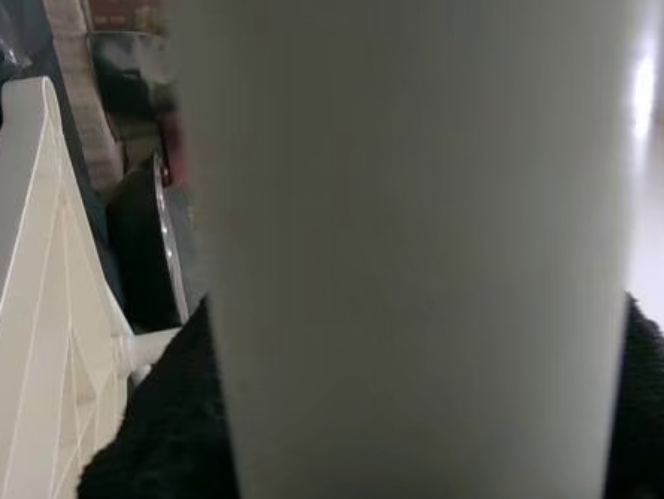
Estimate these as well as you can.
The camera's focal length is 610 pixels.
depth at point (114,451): 6 centimetres
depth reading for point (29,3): 64 centimetres
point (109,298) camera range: 71 centimetres
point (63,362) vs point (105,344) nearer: Point (63,362)
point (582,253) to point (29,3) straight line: 73 centimetres
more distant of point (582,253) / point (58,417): Point (58,417)
